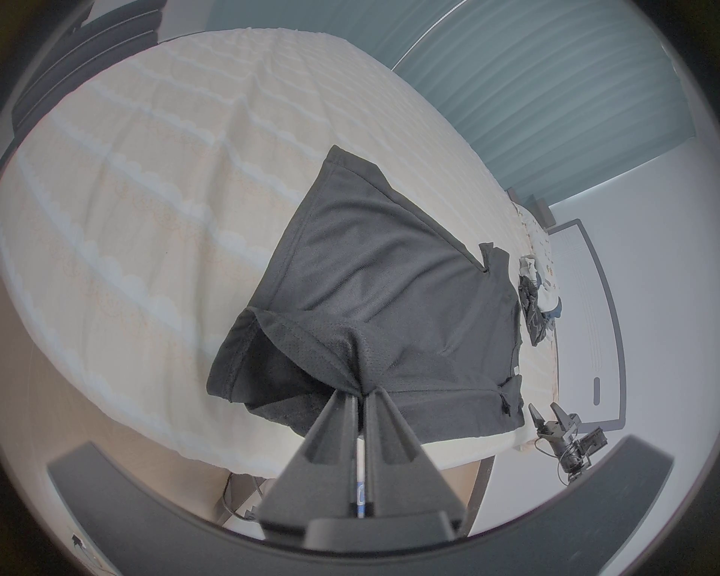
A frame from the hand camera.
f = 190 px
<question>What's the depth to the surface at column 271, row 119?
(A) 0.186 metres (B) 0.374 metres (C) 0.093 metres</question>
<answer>A</answer>
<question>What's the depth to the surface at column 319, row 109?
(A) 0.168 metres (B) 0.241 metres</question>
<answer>B</answer>
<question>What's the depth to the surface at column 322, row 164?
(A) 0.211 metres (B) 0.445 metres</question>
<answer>A</answer>
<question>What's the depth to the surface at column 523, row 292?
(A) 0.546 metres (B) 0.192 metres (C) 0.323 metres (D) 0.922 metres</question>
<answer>A</answer>
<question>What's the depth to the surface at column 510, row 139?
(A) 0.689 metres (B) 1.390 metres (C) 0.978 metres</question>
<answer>C</answer>
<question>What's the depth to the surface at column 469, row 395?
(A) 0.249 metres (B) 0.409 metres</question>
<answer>A</answer>
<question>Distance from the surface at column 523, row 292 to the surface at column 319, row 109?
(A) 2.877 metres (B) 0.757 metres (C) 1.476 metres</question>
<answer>B</answer>
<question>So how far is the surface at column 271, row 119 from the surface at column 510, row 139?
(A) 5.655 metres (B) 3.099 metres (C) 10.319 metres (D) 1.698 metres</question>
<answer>D</answer>
